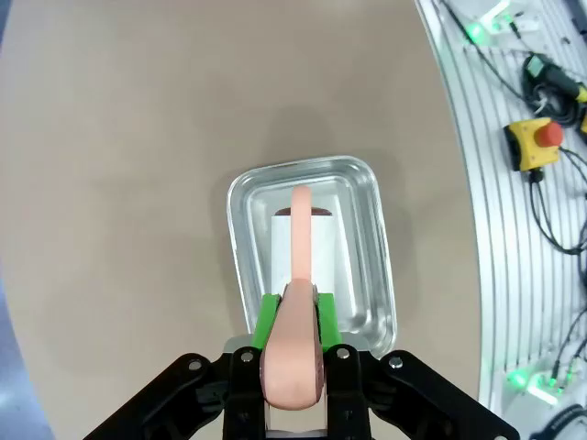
**Question:** Find the distance between the spot at (138, 373) and the camera. No need to be exact. Don't use digits.
**Answer:** Thirteen inches

**Question:** What is the distance between the camera and the spot at (442, 244)? No need to be exact. Don't use digits.
**Answer:** Thirteen inches

**Question:** How far off is the spot at (271, 66) from whoever took this picture? No need to be exact. Don't use digits.
**Answer:** Thirteen inches

**Question:** The spot at (401, 174) vs the spot at (462, 55): is the first one nearer the camera? True or false?
**Answer:** True

**Question:** If you measured straight from the spot at (462, 55) to the spot at (401, 174) with a ruler, what would you get? No need to be exact. Don't use digits.
**Answer:** Thirteen inches

**Question:** How far is the spot at (70, 322) from me, looking through this camera? No need to be exact. Don't use digits.
**Answer:** Thirteen inches

**Question:** From where this photo was taken, how far away is the spot at (215, 249)? No need to be exact. Don't use digits.
**Answer:** Thirteen inches

